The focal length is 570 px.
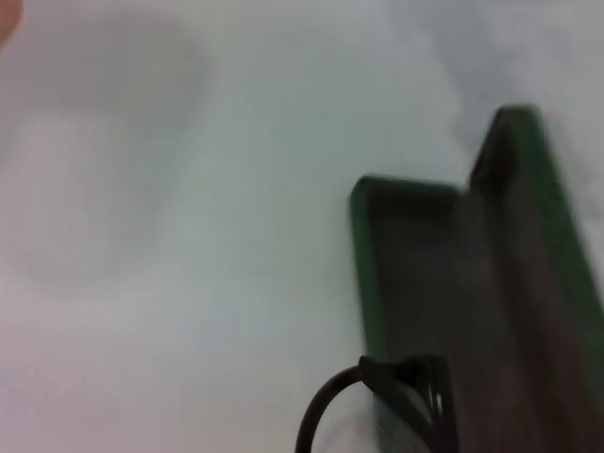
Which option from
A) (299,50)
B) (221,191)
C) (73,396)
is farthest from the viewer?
(299,50)

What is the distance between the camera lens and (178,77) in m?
0.312

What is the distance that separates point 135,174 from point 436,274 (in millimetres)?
154

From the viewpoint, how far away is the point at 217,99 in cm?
31.1

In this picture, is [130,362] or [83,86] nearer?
[130,362]

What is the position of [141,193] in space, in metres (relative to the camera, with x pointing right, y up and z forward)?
(-0.080, 0.016, 0.273)

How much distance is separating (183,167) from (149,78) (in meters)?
0.058

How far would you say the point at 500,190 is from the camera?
281 millimetres

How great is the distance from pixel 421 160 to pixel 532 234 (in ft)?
0.307

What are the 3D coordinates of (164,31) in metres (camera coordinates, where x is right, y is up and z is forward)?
(-0.081, 0.111, 0.324)

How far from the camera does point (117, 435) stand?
221mm

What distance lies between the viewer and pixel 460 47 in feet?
1.250

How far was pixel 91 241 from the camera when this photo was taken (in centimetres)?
25.5

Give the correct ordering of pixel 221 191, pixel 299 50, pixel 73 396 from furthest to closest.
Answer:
pixel 299 50
pixel 221 191
pixel 73 396

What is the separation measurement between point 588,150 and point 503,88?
0.217ft

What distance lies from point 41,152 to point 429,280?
0.194 meters

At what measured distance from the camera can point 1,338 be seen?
0.741ft

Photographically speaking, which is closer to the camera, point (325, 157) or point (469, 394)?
point (469, 394)

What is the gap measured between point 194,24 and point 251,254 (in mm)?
149

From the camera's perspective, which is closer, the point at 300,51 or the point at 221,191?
the point at 221,191

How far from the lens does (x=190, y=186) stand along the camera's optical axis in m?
0.282

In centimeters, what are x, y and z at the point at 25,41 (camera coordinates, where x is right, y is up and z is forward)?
(-14.5, 9.6, 29.6)

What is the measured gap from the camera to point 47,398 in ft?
0.723
